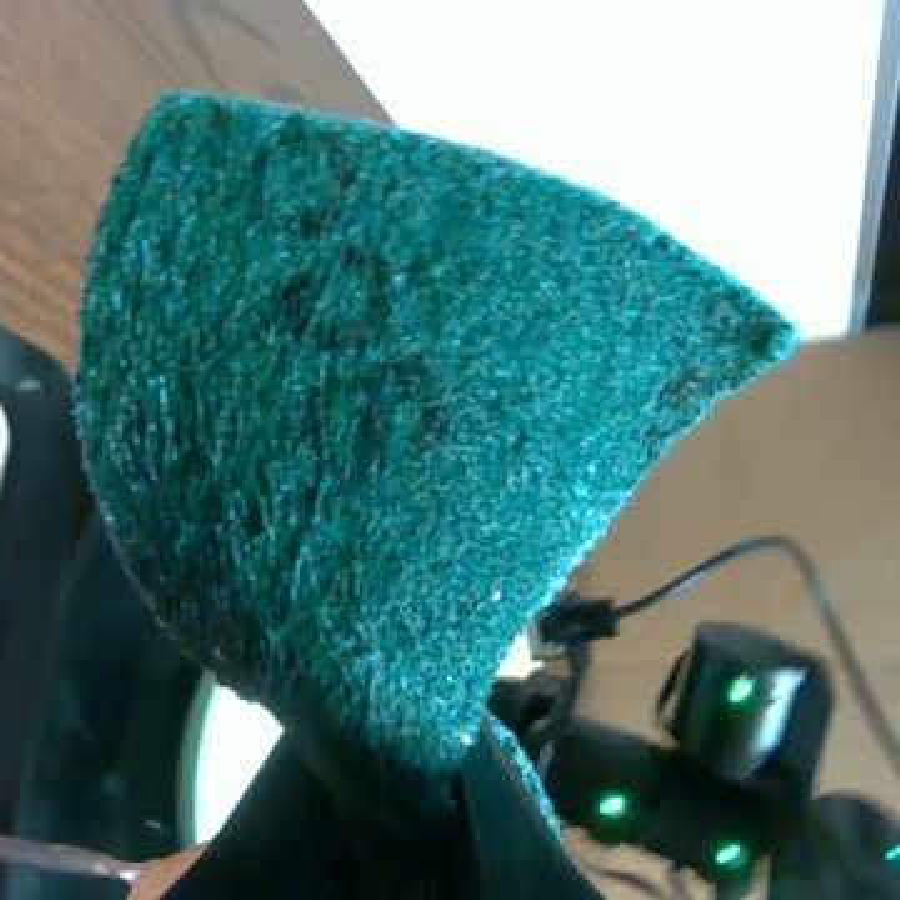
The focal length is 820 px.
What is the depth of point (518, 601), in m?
0.076
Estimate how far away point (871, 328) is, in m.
1.000
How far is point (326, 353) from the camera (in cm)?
7.2
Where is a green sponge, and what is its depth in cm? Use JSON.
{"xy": [411, 346], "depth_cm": 7.2}
